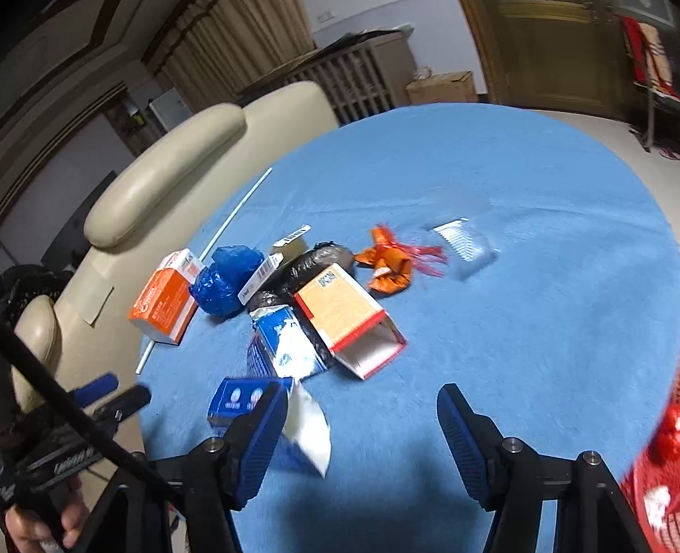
[request] So how far away from us is the point at (207,382) in this picture in cm? Number only.
[reply] 29.0
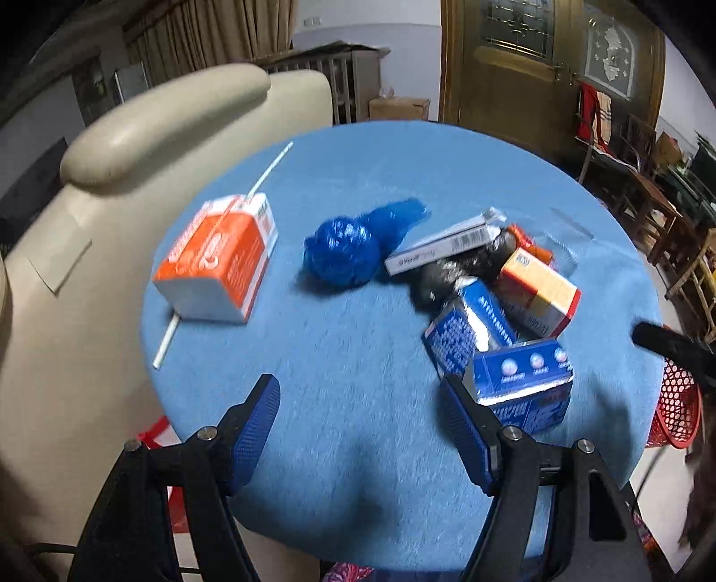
[request] So how far away from us is the point at (384,305) in this picture in cm? Number only.
[reply] 26.1
